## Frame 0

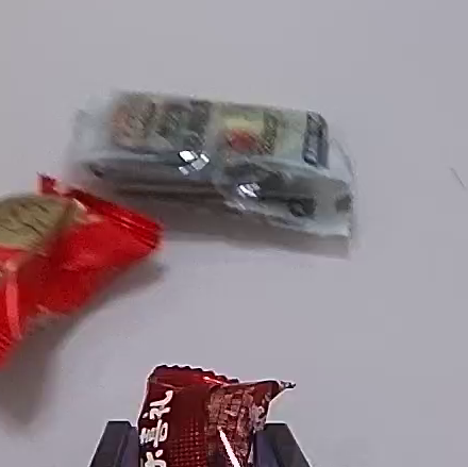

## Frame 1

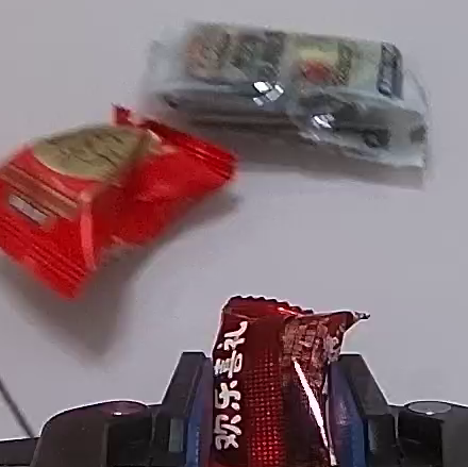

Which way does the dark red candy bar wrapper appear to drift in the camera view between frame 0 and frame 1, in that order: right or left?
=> Right.
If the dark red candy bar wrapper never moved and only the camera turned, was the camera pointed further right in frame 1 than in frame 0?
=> No.
